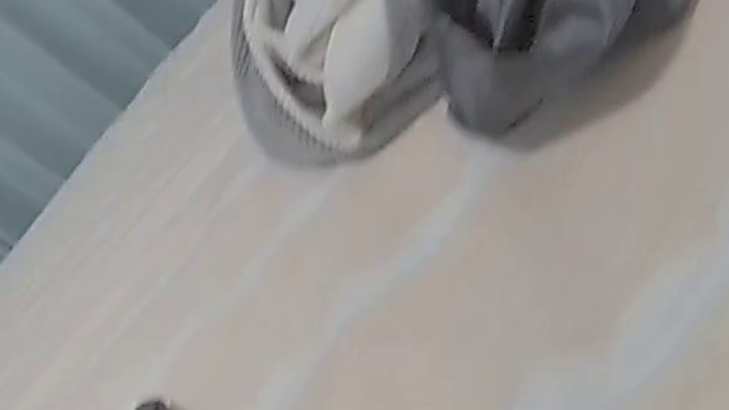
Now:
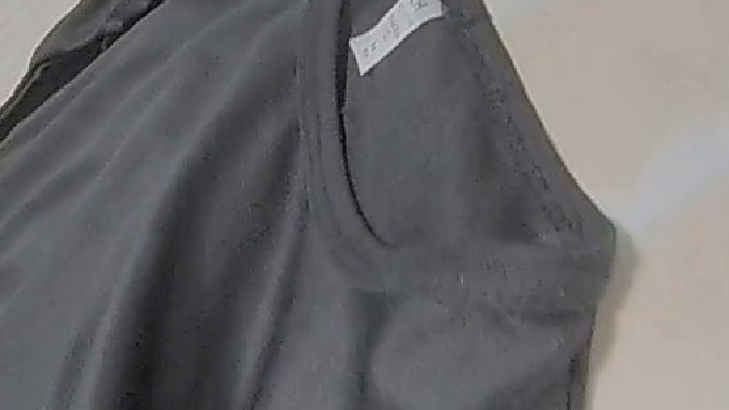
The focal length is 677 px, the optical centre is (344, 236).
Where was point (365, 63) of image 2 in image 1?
out of view
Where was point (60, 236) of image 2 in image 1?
out of view
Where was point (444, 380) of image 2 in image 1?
out of view
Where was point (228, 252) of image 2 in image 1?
out of view
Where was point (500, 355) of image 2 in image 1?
out of view
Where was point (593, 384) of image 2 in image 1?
out of view
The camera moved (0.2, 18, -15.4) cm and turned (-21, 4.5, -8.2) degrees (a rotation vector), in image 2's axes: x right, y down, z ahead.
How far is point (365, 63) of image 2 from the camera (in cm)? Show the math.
Match in image 1: out of view, so can't triangulate
Estimated depth: about 19.5 cm
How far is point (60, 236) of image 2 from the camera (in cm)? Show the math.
Match in image 1: out of view, so can't triangulate
Estimated depth: about 26.1 cm
